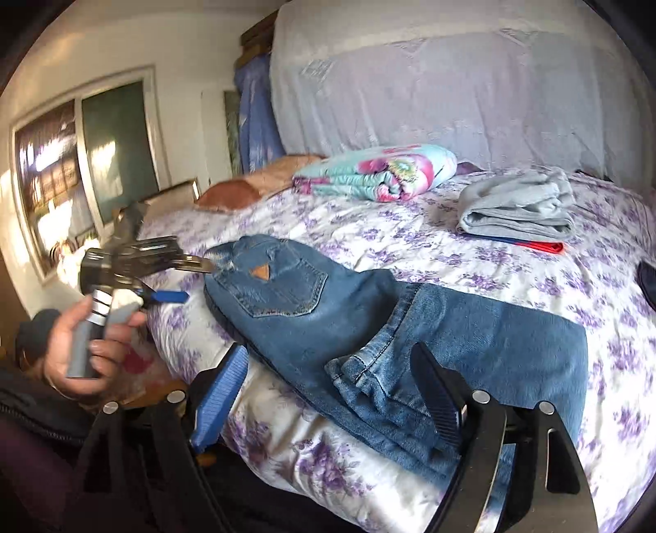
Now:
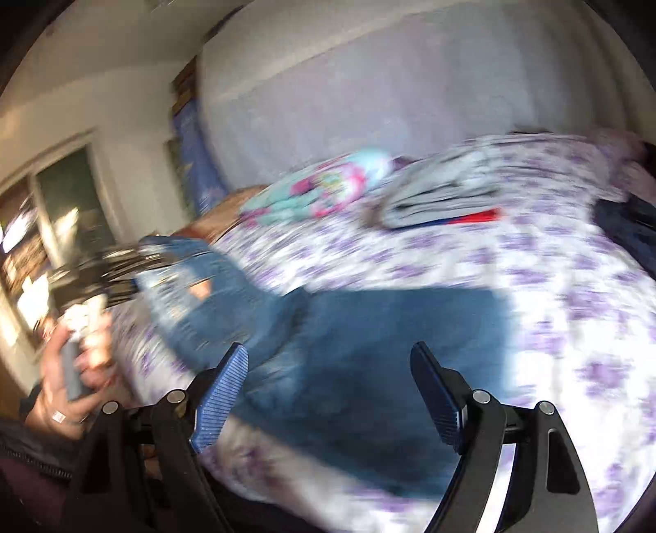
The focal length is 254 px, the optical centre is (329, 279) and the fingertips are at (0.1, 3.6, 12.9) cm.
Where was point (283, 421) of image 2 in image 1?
[370, 419]
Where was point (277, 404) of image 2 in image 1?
[374, 399]
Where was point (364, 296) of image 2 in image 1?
[467, 299]
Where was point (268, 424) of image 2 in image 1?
[349, 419]
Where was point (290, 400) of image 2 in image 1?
[383, 397]
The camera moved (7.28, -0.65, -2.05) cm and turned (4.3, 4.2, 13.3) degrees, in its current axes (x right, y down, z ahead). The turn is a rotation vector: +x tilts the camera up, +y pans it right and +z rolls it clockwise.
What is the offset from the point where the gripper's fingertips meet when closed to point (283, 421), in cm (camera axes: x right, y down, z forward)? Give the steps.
Same point in image 1: (370, 419)
Lens distortion: too large to triangulate
Depth by eye ~ 16.8 cm
Right of the camera ~ -3.5 cm
Down from the camera ~ 10.7 cm
From the fingertips = (right, down, depth) - fingertips = (-3.5, 10.7, 16.8) - (0.1, 3.6, 12.9) = (-3.6, 7.1, 3.9) cm
If I closed now, would that point be between the fingertips? no
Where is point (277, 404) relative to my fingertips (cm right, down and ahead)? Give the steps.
Same point in image 1: (374, 399)
Lens distortion: too large to triangulate
Depth by eye ~ 17.7 cm
Right of the camera ~ -4.0 cm
Down from the camera ~ 9.6 cm
From the fingertips = (right, down, depth) - fingertips = (-4.0, 9.6, 17.7) - (0.1, 3.6, 12.9) = (-4.1, 6.0, 4.8) cm
If I closed now, would that point be between the fingertips? no
